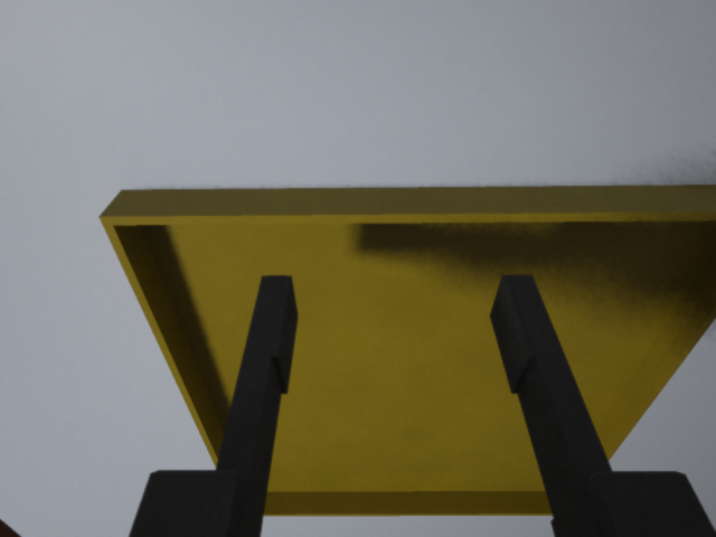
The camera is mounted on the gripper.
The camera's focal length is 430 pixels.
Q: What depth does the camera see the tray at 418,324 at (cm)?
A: about 19.9 centimeters
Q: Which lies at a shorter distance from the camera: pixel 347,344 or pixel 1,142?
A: pixel 1,142
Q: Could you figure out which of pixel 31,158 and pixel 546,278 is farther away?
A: pixel 546,278
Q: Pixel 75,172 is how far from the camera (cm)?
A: about 15.3 centimeters
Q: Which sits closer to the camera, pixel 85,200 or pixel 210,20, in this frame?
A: pixel 210,20
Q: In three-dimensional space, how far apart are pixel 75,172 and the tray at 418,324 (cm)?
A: about 14.9 centimeters
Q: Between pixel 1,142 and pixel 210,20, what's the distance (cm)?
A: about 8.7 centimeters
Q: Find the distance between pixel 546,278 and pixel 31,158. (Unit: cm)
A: about 19.9 centimeters
